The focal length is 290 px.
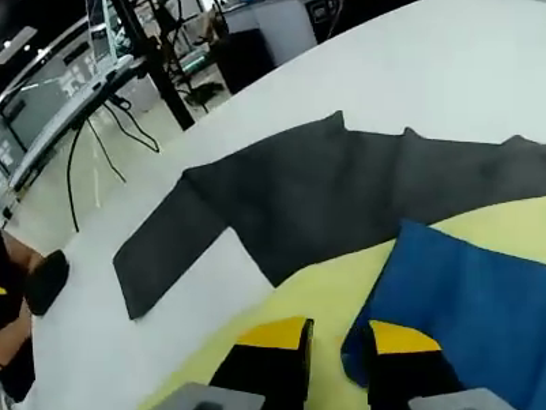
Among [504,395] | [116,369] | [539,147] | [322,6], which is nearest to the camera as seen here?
[504,395]

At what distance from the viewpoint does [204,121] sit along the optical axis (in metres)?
0.37

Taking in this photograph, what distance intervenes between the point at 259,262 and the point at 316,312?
0.174 feet

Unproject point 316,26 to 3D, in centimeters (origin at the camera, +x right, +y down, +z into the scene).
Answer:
(23.7, -116.2, 159.9)

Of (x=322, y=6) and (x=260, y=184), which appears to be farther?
(x=322, y=6)

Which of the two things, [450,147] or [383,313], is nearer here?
[383,313]

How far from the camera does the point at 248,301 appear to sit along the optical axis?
163mm

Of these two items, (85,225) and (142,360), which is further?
(85,225)

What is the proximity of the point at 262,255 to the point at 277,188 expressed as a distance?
1.77 inches

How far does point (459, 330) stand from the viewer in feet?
0.32

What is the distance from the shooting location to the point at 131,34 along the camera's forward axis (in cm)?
43.3

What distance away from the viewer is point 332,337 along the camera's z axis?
0.13 meters

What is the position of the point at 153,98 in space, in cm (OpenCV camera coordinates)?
(-180.0, -148.0, 371.9)

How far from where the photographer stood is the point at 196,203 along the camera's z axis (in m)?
0.24

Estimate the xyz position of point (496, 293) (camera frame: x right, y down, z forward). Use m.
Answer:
(0.101, 0.044, 0.100)

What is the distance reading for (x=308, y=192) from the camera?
7.39 inches

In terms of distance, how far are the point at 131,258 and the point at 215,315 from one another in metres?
0.12

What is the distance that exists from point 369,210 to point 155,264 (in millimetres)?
168

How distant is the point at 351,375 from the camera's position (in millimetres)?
109

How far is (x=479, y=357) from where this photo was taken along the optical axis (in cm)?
8.7

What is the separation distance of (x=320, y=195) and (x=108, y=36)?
37.0 cm

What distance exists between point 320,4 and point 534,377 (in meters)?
2.02

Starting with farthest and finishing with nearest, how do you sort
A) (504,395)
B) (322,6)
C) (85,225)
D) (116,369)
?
(322,6) > (85,225) > (116,369) > (504,395)
